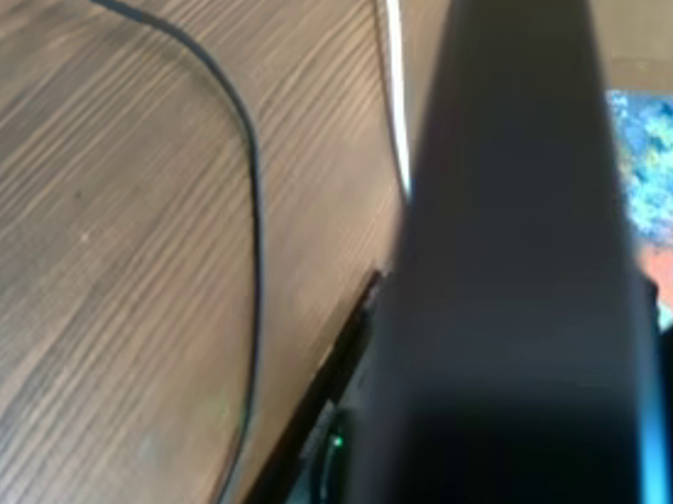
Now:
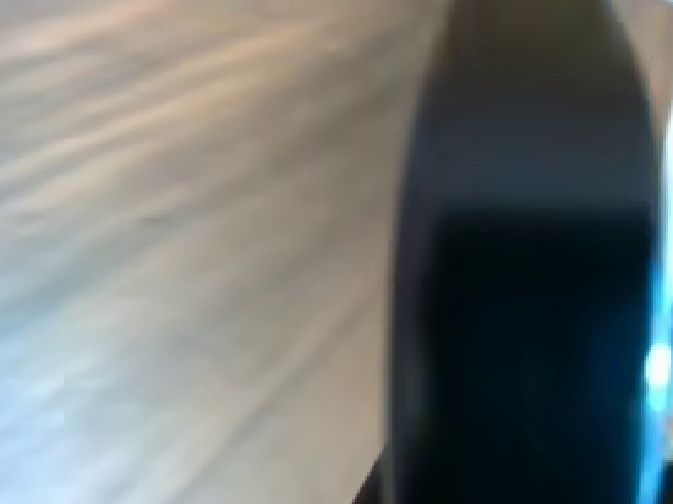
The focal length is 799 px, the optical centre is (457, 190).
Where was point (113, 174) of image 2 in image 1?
out of view
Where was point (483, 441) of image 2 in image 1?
on the gripper
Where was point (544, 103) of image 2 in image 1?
on the gripper
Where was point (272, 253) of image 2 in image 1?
out of view
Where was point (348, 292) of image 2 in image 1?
[35, 354]
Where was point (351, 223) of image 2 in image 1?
[14, 281]
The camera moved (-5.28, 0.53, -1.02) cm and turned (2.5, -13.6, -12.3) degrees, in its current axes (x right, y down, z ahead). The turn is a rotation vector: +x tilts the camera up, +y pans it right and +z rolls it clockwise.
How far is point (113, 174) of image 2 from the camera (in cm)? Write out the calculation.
Match in image 1: out of view, so can't triangulate
Depth ≈ 24.2 cm
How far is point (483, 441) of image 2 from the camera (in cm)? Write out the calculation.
Match in image 1: it moves with the camera, so can't triangulate
Depth ≈ 5.2 cm
